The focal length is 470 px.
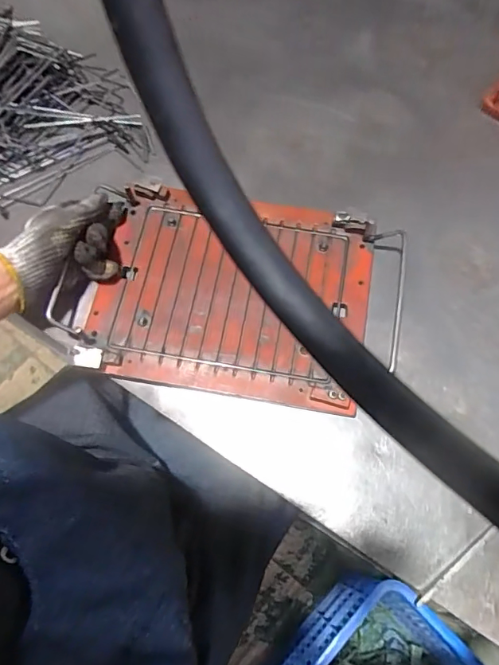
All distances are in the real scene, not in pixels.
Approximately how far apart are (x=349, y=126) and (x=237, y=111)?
0.512 ft

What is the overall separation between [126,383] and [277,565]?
759 millimetres

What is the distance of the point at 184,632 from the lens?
28.8cm

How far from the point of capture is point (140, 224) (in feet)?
1.89

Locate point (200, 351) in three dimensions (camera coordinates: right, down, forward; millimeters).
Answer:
(-53, 22, 512)

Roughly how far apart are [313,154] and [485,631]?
0.57m

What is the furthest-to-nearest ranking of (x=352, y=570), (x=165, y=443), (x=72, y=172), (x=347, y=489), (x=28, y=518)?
(x=352, y=570)
(x=165, y=443)
(x=72, y=172)
(x=347, y=489)
(x=28, y=518)

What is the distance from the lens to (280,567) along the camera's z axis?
1062 millimetres

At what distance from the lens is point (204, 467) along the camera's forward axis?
68.7 centimetres

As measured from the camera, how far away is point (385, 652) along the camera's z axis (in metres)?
0.95

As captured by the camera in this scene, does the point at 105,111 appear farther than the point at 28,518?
Yes

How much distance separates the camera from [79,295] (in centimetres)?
54.0

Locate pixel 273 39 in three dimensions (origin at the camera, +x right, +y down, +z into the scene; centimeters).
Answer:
(3.6, -42.9, 70.9)

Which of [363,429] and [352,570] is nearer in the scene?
[363,429]

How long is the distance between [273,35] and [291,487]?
25.39 inches

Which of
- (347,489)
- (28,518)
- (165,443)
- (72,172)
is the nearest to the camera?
(28,518)

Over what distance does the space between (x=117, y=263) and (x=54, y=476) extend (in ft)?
0.97

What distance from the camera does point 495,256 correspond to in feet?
1.82

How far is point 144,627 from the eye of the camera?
25.9cm

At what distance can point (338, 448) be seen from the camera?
0.48m

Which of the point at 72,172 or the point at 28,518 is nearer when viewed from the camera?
the point at 28,518

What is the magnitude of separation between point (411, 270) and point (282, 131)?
26.3 cm

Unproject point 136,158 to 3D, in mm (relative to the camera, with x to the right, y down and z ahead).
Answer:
(-146, -225, 628)
